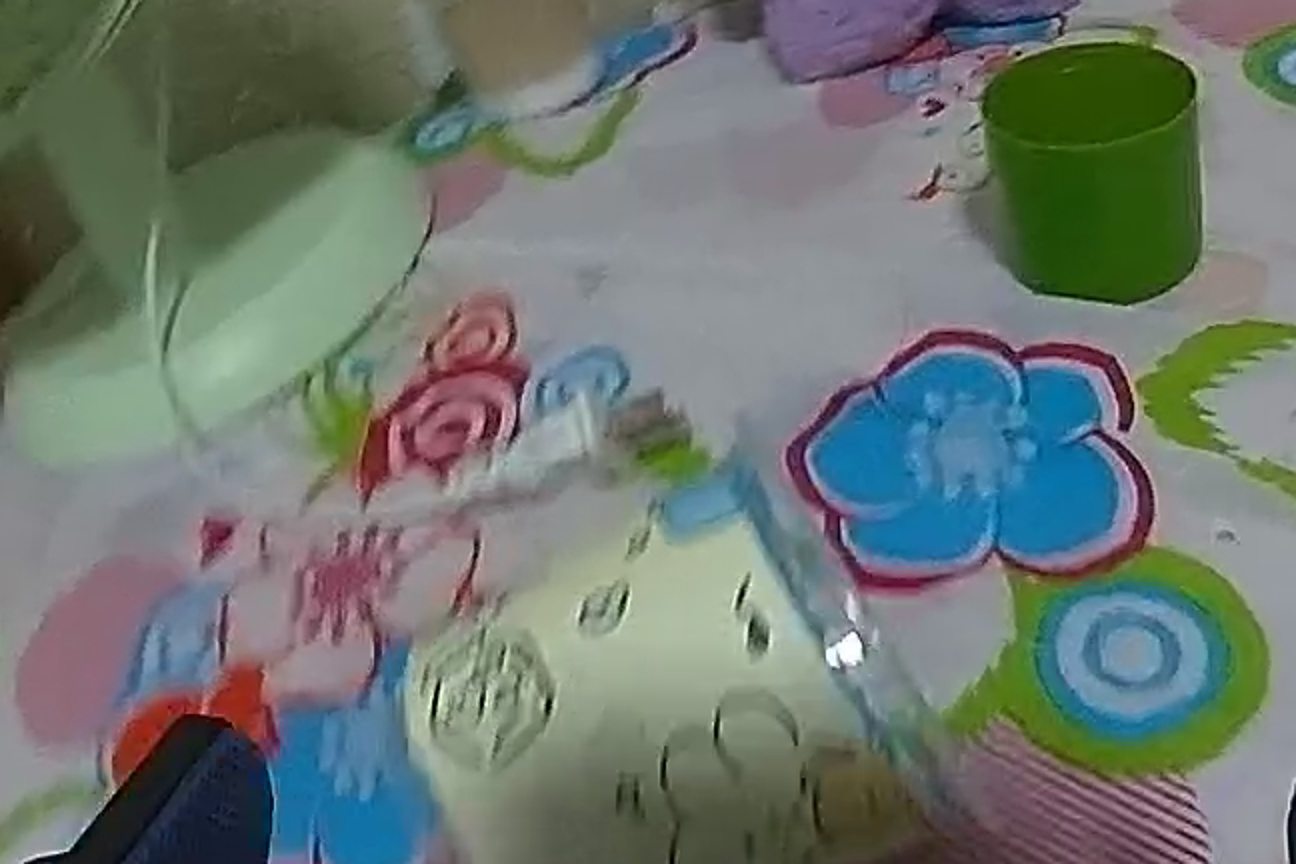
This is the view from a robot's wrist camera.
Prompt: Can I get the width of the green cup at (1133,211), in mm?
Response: I'd estimate 48 millimetres.

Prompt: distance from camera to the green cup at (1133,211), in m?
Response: Maybe 0.271 metres.

